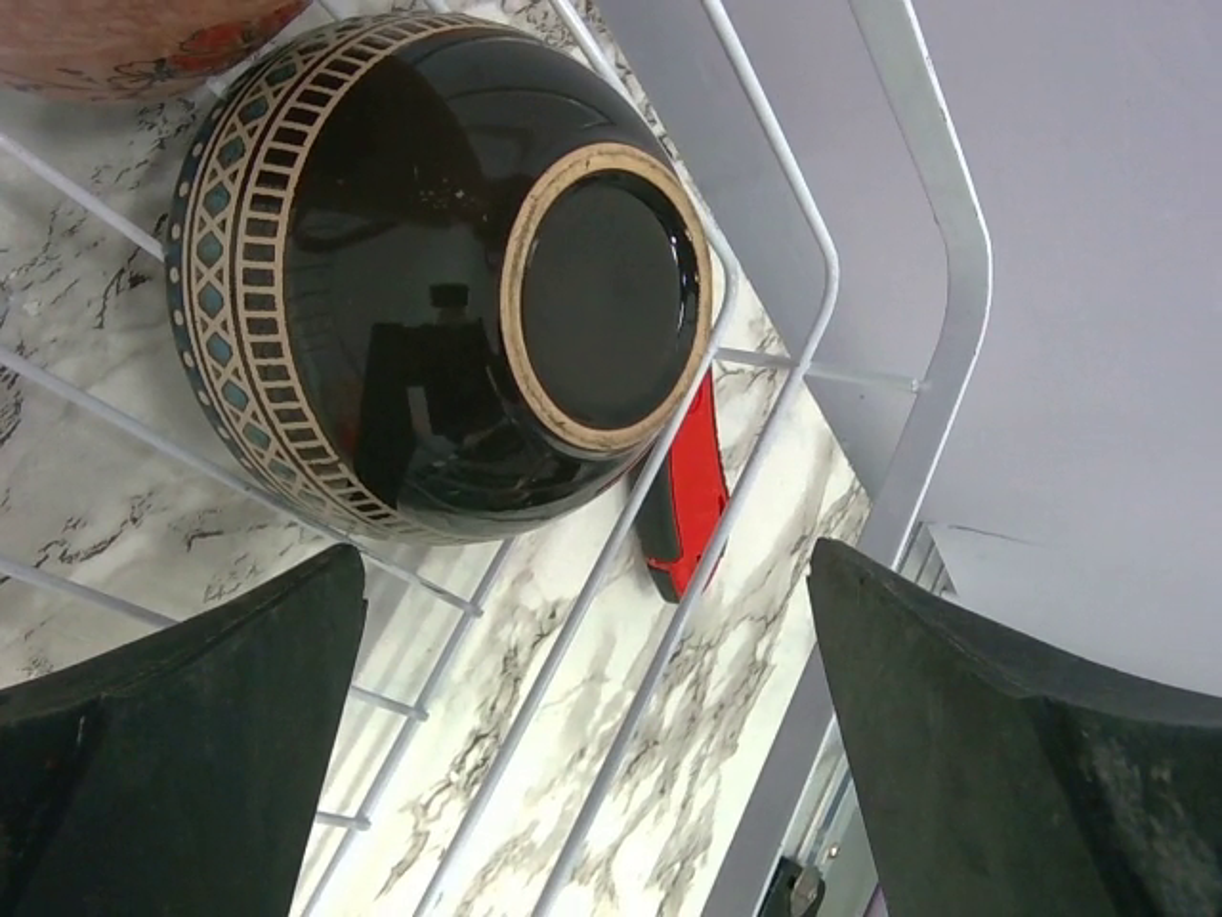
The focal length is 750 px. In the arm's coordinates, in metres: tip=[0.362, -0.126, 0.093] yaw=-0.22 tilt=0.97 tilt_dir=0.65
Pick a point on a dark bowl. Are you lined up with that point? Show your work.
Dark bowl: pixel (440, 268)
Going straight down, the gripper lands at: (394, 497)
Error right in the image: about -0.035 m (measured parallel to the ground, though from here the point appears right of the landing spot)
Error up in the image: about 0.055 m
Image right, in the arm's axes = (cos(yaw), sin(yaw)) = (cos(-0.22), sin(-0.22)) = (0.976, -0.218)
Image up, in the arm's axes = (-sin(yaw), cos(yaw)) = (0.218, 0.976)
Move = error right * image right + error up * image up = -0.035 * (0.976, -0.218) + 0.055 * (0.218, 0.976) = (-0.022, 0.061) m
Target = tip + move = (0.362, -0.126) + (-0.022, 0.061) = (0.340, -0.065) m
Distance to move = sqrt((-0.022)^2 + 0.061^2) = 0.065 m
Lined up (within 0.02 m)? 0.065 >= 0.02, so no
